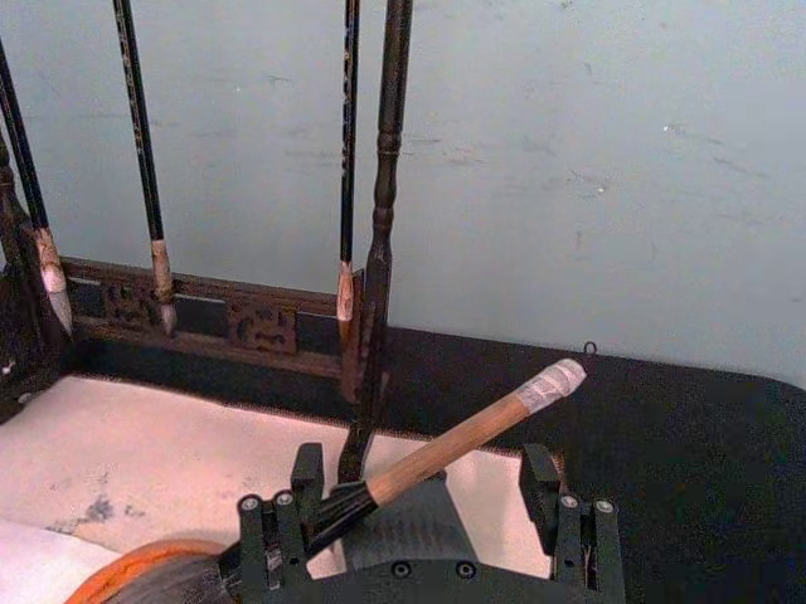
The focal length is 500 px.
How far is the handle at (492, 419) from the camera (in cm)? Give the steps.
Actual span ≈ 11.4 cm
Endpoints: (370, 493), (581, 367)
Span in the image = √((581 − 370)² + (493 − 367)²) = 246 px
Depth = focal length × actual span ÷ span in the image = 500 × 11.4 ÷ 246 = 23.2 cm
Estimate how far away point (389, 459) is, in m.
0.333
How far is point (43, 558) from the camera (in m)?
0.256
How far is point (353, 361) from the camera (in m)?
0.308
